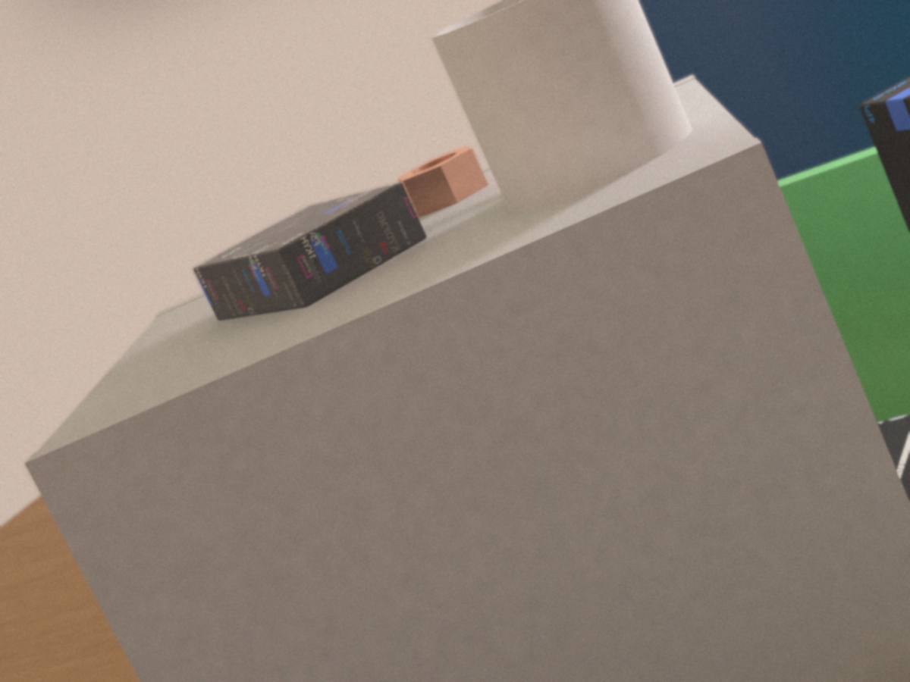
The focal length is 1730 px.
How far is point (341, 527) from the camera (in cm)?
69.7
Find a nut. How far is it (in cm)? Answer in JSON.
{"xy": [444, 181], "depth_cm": 85.1}
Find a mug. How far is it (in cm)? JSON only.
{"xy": [562, 94], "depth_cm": 71.3}
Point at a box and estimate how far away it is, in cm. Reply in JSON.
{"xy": [310, 253], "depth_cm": 75.7}
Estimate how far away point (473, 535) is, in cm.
69.6
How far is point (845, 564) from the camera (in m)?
0.693
